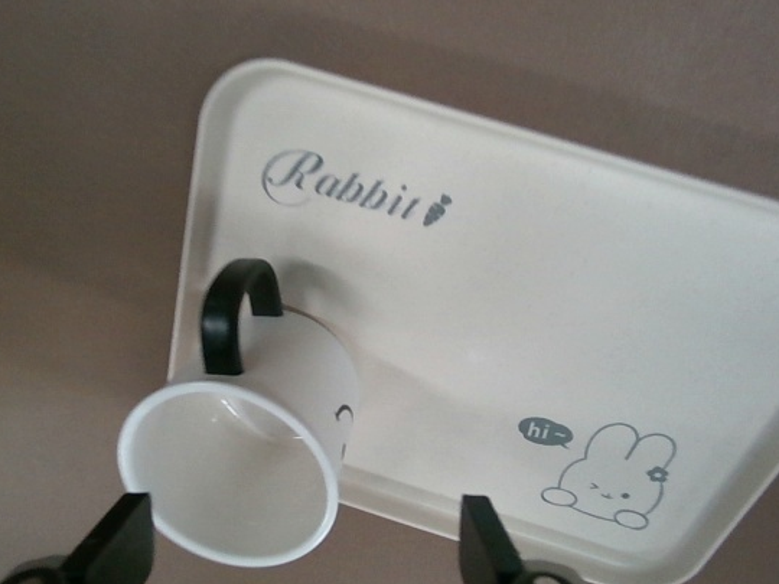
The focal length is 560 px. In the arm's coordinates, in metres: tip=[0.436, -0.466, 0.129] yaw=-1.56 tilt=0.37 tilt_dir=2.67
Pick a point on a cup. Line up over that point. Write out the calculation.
Cup: pixel (235, 449)
Where the gripper would land: (366, 333)
Offset right in the picture ~ -0.068 m
Offset up in the picture ~ -0.061 m
Picture right, in the arm's axes = (cos(yaw), sin(yaw)) = (cos(-1.56), sin(-1.56)) = (0.011, -1.000)
Picture up, in the arm's axes = (-sin(yaw), cos(yaw)) = (1.000, 0.011)
Move = offset right * picture right + offset up * picture up = -0.068 * (0.011, -1.000) + (-0.061) * (1.000, 0.011) = (-0.062, 0.067) m
Goal = tip + move = (0.436, -0.466) + (-0.062, 0.067) = (0.374, -0.399) m
Length of the move = sqrt((-0.062)**2 + 0.067**2) = 0.091 m
Lined up before moving (within 0.02 m)? 0.091 >= 0.02, so no
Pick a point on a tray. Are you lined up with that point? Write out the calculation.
Tray: pixel (561, 315)
Where the gripper would land: (366, 333)
Offset right in the picture ~ 0.093 m
Offset up in the picture ~ 0.017 m
Picture right, in the arm's axes = (cos(yaw), sin(yaw)) = (cos(-1.56), sin(-1.56)) = (0.011, -1.000)
Picture up, in the arm's axes = (-sin(yaw), cos(yaw)) = (1.000, 0.011)
Move = offset right * picture right + offset up * picture up = 0.093 * (0.011, -1.000) + 0.017 * (1.000, 0.011) = (0.018, -0.093) m
Goal = tip + move = (0.436, -0.466) + (0.018, -0.093) = (0.454, -0.559) m
Length of the move = sqrt(0.018**2 + (-0.093)**2) = 0.095 m
Lined up (within 0.02 m)? 0.095 >= 0.02, so no
